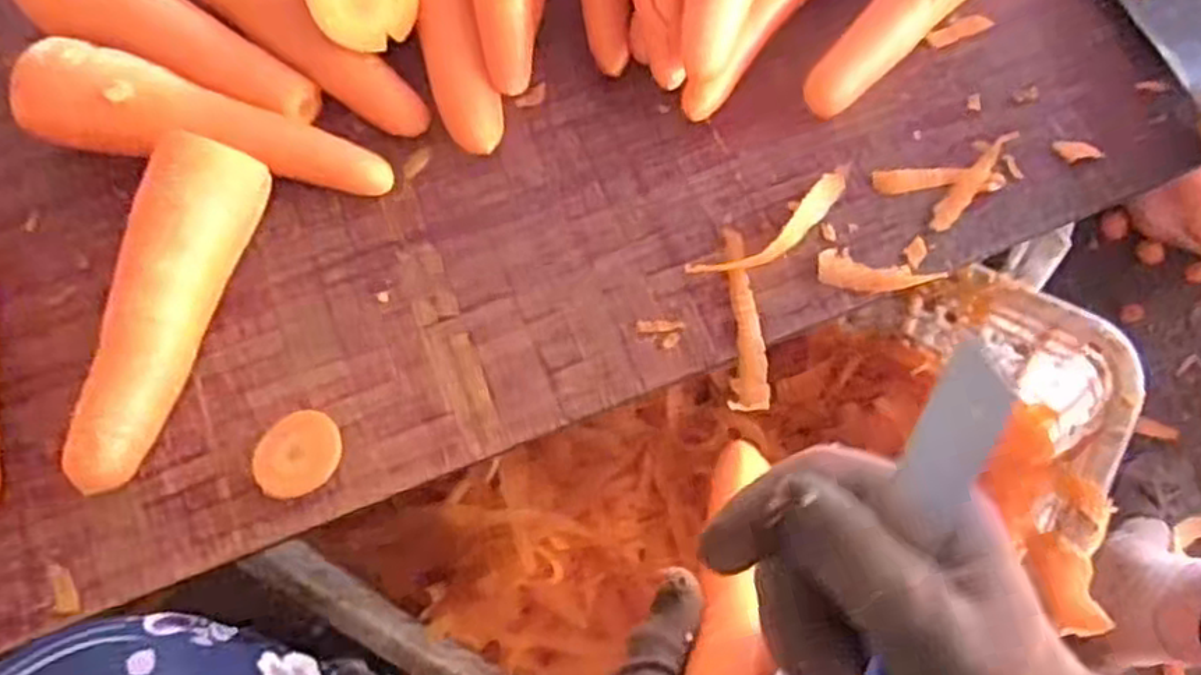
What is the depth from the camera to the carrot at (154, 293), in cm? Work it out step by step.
Edge pixels: (221, 144), (90, 496)
Real span parallel to the image plane ≈ 19.1 cm
Span in the image = √((221 − 90)² + (496 − 144)²) = 376 px
Focal length ≈ 900 px
Distance from the camera = focal length × real span ÷ span in the image = 900 × 19.1 ÷ 376 = 45.7 cm
